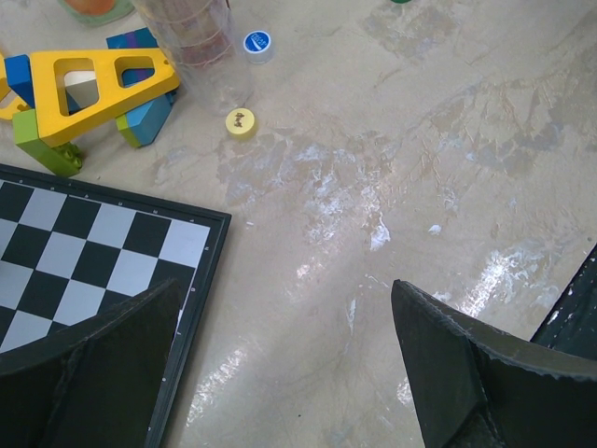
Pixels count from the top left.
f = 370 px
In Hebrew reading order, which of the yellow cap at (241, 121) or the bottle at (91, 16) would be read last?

The bottle

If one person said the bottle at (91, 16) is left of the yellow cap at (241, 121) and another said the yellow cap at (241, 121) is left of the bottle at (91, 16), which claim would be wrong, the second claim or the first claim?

The second claim

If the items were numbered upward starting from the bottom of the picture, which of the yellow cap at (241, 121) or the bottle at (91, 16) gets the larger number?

The bottle

